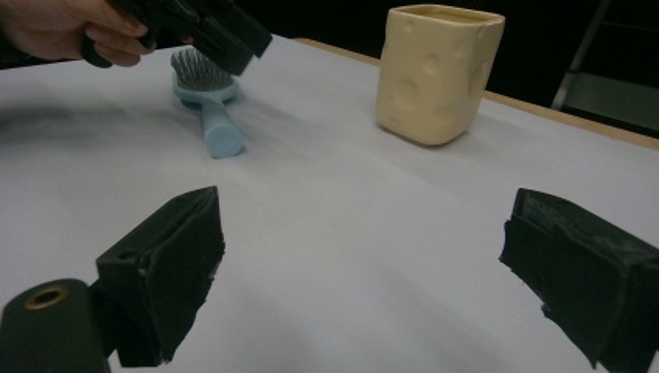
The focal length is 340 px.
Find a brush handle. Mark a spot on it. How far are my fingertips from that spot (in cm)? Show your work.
Where the fingertips would meet: at (355, 212), depth: about 11.2 cm
Brush handle: at (223, 135), depth: about 28.4 cm
Ahead = object depth - fingertip depth = 28.4 - 11.2 = 17.2 cm
Right of the fingertips: about -9.8 cm
Down from the fingertips: about -5.2 cm
Distance = sqrt(ahead^2 + right^2 + down^2) = sqrt(17.2^2 + (-9.8)^2 + (-5.2)^2) = 20.5 cm
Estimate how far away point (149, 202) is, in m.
0.24
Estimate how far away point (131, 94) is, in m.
0.40
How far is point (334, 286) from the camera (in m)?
0.19
